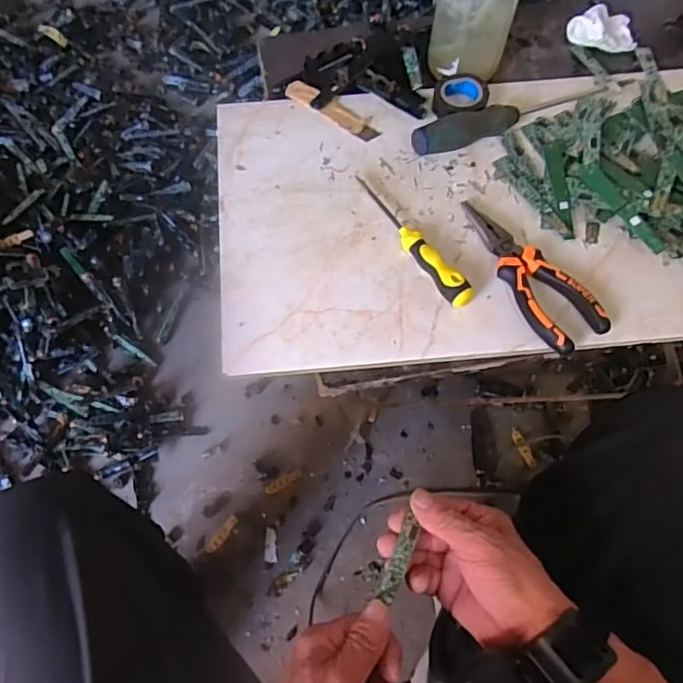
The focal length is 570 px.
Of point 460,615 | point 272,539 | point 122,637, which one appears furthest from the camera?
point 272,539

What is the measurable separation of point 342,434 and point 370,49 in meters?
0.523

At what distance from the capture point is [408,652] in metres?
0.746

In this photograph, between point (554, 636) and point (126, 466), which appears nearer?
point (554, 636)

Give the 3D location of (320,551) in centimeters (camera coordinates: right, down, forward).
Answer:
(-3.0, 29.4, 78.9)

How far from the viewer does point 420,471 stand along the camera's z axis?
0.846 m

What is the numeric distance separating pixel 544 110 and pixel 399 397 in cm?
47.1

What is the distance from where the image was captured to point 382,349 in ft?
1.476

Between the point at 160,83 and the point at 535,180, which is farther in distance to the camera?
the point at 160,83

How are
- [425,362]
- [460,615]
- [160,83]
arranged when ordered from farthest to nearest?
[160,83] → [425,362] → [460,615]

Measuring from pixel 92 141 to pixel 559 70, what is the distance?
0.814 m

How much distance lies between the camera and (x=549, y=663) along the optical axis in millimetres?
343

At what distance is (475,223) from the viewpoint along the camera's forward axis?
495 mm

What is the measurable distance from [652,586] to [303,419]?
21.88 inches

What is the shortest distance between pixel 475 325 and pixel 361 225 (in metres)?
0.131

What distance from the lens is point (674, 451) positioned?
0.414m

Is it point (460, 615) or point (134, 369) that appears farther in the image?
point (134, 369)

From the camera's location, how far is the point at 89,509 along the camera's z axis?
0.381 m

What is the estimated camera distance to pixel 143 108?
107.2cm

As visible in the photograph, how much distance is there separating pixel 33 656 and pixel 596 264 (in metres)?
0.501

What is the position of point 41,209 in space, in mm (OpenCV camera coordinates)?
(-496, -217, 913)

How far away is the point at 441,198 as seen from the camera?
0.513m

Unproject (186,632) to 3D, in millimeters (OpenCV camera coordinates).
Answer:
(-105, 197, 376)
